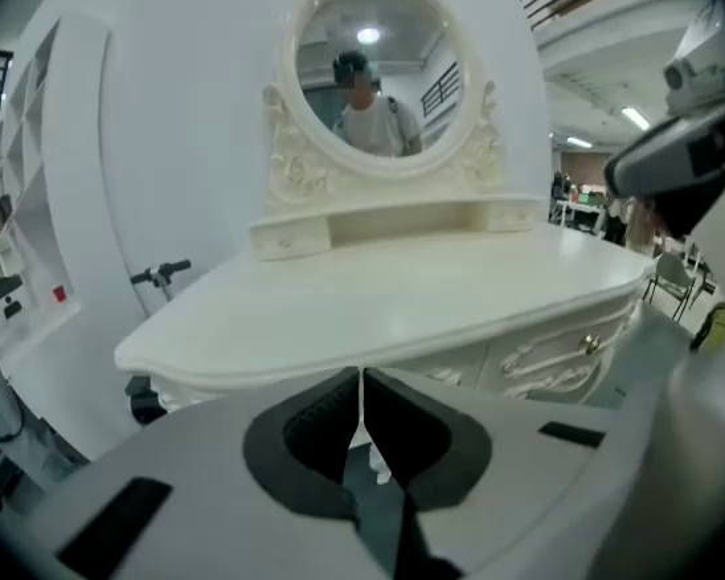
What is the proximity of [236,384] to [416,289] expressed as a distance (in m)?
0.219

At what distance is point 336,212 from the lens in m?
0.373

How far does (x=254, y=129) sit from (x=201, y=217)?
28.9 centimetres

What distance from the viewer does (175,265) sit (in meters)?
0.465

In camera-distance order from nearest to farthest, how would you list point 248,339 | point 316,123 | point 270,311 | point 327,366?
1. point 327,366
2. point 248,339
3. point 270,311
4. point 316,123

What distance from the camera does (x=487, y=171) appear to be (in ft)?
1.481

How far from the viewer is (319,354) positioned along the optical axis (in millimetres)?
166

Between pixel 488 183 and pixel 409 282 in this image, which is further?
pixel 488 183

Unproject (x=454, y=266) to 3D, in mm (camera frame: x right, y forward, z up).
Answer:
(143, 295, 34)

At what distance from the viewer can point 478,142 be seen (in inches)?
16.32

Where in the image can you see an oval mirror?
[368, 28]

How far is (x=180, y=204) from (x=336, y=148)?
0.484m

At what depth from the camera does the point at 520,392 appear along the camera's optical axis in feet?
0.844

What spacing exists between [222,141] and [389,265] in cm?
54.0

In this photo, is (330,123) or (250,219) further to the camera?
(250,219)

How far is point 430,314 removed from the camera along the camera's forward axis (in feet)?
0.651

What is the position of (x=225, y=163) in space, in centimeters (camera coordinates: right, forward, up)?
(-36.4, 40.2, 32.8)

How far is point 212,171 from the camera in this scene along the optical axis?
405mm
